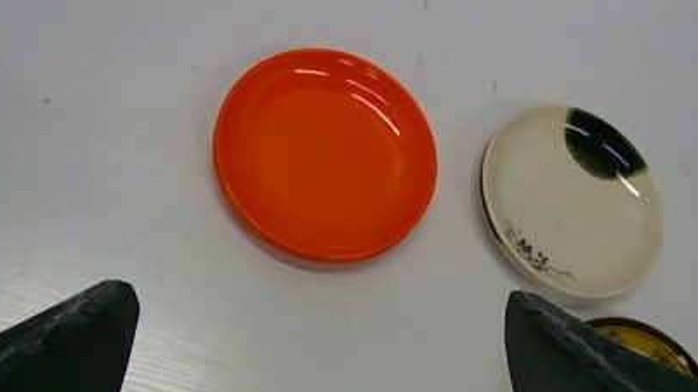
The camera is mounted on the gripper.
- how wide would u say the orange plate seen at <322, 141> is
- ~15.1 centimetres
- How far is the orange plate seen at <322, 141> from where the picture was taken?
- ~46.7 centimetres
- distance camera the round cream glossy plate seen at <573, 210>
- ~50.9 centimetres
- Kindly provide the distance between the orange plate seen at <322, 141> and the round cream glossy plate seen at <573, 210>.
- ~19.7 centimetres
